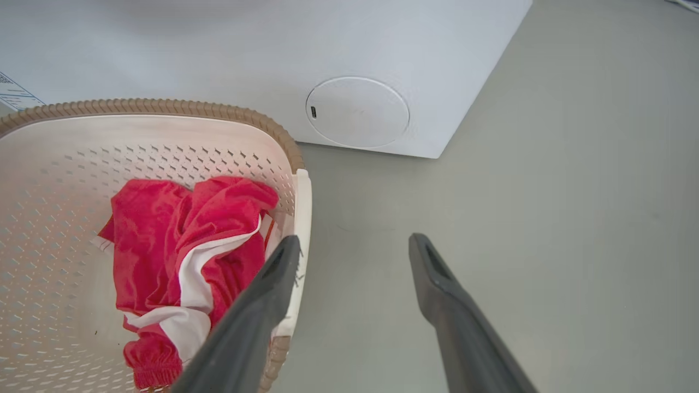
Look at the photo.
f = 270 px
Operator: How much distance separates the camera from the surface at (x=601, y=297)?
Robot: 0.298 m.
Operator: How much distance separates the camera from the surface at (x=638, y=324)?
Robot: 0.288 m.
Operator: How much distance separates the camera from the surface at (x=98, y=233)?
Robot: 0.302 m.
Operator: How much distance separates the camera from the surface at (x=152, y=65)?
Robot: 0.246 m.
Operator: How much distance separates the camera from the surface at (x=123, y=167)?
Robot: 0.270 m.
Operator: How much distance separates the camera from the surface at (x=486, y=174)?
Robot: 0.348 m.
